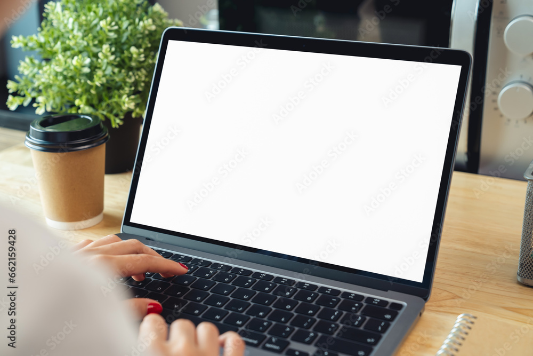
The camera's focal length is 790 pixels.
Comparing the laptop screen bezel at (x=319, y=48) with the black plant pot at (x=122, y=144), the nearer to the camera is the laptop screen bezel.
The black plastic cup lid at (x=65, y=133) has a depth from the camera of 81.4 centimeters.
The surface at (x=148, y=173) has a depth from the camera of 80.5 centimeters.
